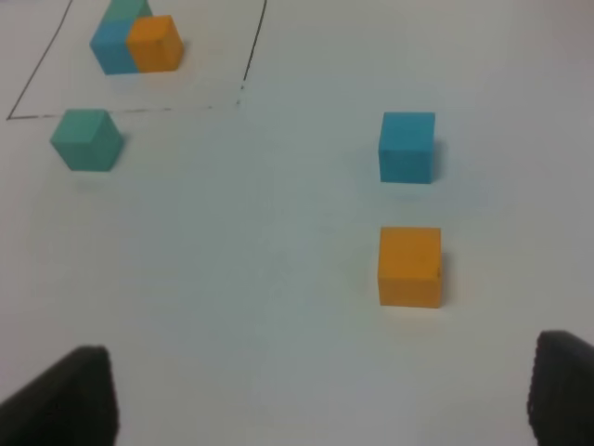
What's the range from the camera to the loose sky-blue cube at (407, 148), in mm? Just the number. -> 407
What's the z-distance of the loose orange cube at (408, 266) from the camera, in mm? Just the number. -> 352
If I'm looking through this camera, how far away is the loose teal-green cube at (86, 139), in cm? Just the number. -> 46.4
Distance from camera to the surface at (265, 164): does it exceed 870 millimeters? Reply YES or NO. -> NO.
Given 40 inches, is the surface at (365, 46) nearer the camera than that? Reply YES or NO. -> YES.
